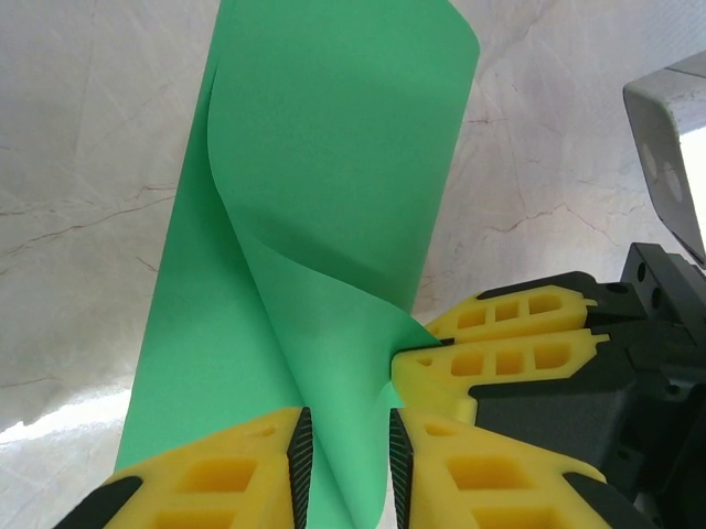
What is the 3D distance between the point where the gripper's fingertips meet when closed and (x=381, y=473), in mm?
76

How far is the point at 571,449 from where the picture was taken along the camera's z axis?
112 millimetres

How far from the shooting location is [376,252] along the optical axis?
0.15 metres

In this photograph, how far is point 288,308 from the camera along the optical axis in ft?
0.41

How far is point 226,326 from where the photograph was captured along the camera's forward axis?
123mm

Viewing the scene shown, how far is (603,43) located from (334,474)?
9.55 inches

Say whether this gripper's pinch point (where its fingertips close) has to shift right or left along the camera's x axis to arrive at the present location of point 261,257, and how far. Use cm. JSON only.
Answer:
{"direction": "left", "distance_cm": 2.4}

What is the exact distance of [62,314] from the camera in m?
0.10

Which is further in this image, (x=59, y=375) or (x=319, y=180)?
(x=319, y=180)

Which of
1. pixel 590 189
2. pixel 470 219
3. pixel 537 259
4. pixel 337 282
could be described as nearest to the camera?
pixel 337 282

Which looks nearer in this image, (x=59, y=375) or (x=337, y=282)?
(x=59, y=375)

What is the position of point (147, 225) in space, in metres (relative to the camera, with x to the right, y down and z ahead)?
(-0.049, -0.010, 0.105)

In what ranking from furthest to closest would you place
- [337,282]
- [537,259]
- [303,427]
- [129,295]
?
[537,259]
[337,282]
[129,295]
[303,427]

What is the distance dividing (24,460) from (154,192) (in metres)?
0.07

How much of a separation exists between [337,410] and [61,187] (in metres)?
0.10

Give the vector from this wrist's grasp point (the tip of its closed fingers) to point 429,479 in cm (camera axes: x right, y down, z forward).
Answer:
(1.1, -0.4, -3.1)

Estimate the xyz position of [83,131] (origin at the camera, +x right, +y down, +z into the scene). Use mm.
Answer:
(-57, -29, 93)

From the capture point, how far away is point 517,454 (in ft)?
0.22

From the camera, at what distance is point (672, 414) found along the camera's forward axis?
107 millimetres

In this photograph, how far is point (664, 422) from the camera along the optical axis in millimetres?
108

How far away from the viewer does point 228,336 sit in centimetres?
12.5

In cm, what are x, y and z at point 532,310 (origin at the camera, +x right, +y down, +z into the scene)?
(6.1, 1.5, 14.3)

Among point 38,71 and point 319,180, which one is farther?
point 319,180

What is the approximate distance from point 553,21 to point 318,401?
19.0 centimetres

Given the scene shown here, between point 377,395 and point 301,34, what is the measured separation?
11.4cm

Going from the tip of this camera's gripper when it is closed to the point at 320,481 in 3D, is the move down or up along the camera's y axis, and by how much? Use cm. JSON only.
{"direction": "down", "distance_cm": 4.1}

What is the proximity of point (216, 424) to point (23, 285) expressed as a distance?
0.06 metres
